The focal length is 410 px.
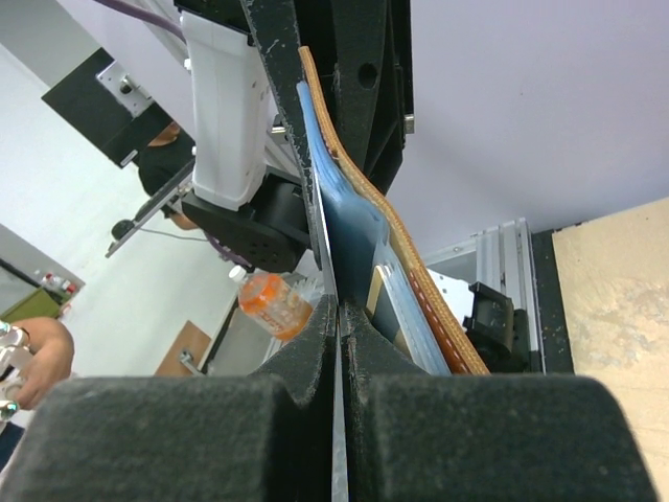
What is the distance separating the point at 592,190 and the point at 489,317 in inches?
13.18

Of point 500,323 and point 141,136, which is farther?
point 141,136

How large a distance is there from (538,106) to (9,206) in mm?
2618

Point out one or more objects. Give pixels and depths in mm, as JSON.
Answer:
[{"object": "credit cards", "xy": [345, 225], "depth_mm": 134}, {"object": "pale tan card", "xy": [379, 288], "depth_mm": 123}]

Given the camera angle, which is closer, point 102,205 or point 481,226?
point 481,226

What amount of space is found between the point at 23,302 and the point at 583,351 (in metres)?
2.584

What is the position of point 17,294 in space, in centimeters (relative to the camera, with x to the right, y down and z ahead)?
(-178.7, 20.9, 223.3)

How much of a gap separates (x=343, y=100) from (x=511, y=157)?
1.792 feet

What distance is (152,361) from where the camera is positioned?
8.329 feet

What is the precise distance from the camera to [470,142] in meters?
0.641

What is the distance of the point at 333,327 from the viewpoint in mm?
108

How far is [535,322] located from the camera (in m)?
0.577

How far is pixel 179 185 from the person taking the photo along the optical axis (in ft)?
3.694

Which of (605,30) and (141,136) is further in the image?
(141,136)

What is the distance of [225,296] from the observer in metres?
3.100

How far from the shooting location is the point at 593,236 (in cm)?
61.3

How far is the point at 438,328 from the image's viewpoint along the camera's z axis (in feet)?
0.376

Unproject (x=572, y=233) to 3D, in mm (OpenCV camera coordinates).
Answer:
(363, -36, 641)
